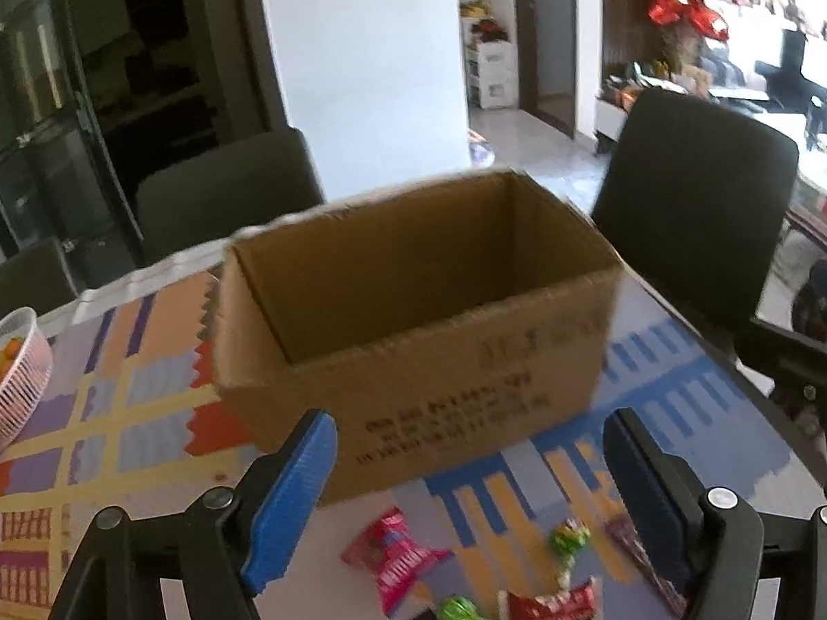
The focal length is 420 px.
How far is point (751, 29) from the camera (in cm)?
221.5
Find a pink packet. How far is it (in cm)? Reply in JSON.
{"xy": [384, 550], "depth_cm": 22.3}
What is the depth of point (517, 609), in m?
0.20
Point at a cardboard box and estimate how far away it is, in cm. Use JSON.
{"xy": [354, 336], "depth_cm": 36.8}
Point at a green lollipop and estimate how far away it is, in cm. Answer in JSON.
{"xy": [457, 612], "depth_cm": 19.8}
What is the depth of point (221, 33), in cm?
102.7
